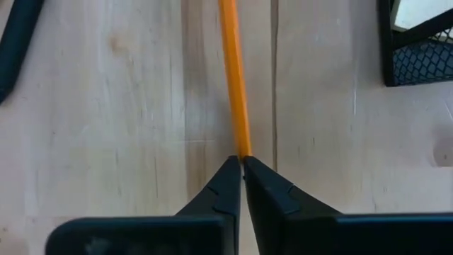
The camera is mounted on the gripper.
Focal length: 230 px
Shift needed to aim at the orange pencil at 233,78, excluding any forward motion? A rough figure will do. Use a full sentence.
The in-plane displacement between the gripper axis and the orange pencil at 233,78 amounts to 1 centimeter to the left and 4 centimeters up.
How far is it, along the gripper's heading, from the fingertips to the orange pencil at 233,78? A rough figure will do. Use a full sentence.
The approach-axis offset between the TCP and the orange pencil at 233,78 is 1 centimeter.
